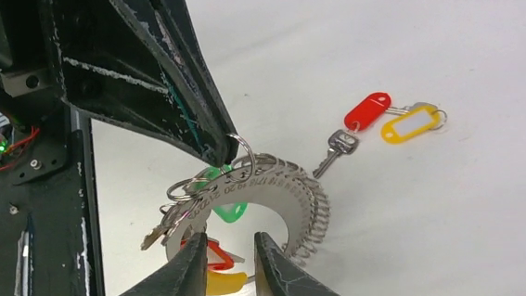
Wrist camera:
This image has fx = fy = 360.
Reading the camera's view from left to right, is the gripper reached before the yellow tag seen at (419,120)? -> yes
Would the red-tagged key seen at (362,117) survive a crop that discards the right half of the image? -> no
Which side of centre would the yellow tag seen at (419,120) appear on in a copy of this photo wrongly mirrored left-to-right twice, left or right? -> right
